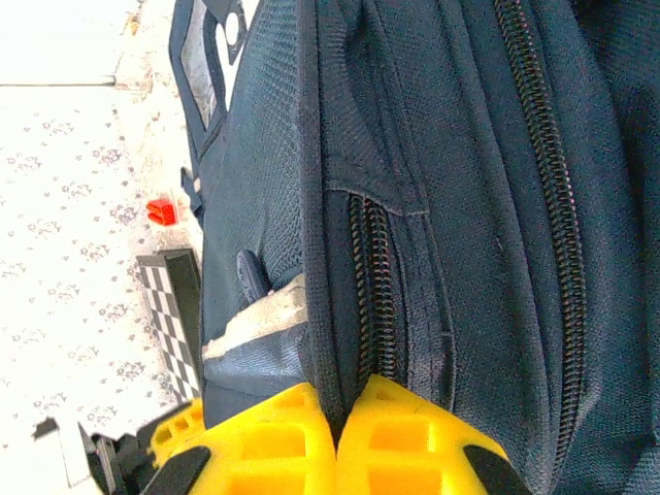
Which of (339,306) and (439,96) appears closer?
(339,306)

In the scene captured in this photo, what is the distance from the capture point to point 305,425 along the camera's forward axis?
7.0 cm

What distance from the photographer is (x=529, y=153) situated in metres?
0.112

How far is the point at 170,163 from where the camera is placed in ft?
1.921

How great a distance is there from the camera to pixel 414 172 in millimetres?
101

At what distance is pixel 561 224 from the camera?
0.369 ft

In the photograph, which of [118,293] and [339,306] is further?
[118,293]

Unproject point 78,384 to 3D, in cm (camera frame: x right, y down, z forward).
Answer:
(-43.6, 23.5, 68.8)

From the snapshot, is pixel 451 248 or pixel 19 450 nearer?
pixel 451 248

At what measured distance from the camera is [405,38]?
101 millimetres

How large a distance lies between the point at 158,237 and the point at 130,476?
53.2cm

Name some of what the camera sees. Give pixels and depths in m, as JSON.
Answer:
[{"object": "zipper", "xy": [373, 299], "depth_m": 0.092}]

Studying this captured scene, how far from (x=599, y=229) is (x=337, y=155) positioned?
0.267ft

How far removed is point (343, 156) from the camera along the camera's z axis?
0.085 m

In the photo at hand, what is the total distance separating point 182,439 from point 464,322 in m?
0.236

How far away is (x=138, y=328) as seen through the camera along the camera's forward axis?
750 millimetres

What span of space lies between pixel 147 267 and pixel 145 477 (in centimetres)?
47.6

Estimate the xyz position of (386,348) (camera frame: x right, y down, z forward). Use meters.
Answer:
(0.013, 0.023, 0.093)
